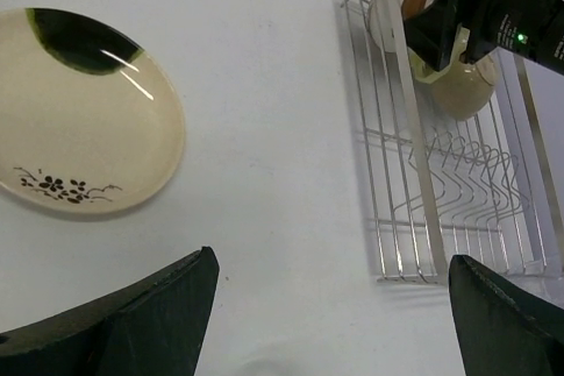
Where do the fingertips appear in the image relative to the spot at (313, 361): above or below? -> Above.
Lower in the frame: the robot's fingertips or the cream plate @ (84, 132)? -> The robot's fingertips.
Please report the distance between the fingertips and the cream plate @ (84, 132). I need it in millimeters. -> 272mm.
